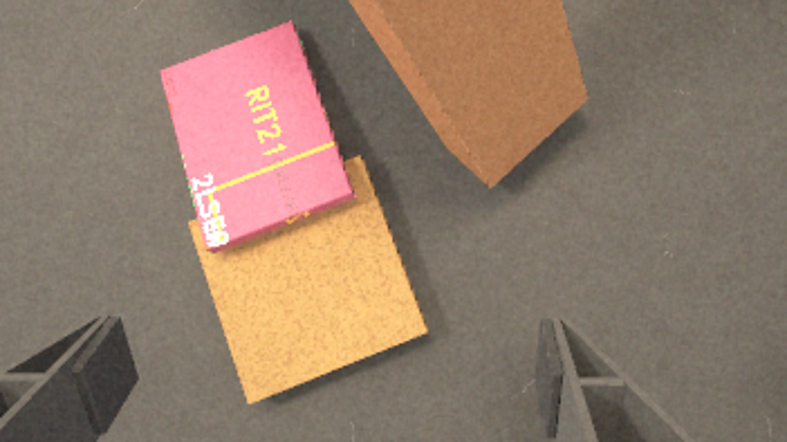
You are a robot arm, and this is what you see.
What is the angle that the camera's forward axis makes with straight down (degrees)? 6 deg
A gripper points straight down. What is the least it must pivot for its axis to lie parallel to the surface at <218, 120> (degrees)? 79 deg
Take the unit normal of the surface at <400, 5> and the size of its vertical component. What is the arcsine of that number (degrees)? 31 deg
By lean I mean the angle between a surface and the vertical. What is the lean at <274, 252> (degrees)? 90 deg
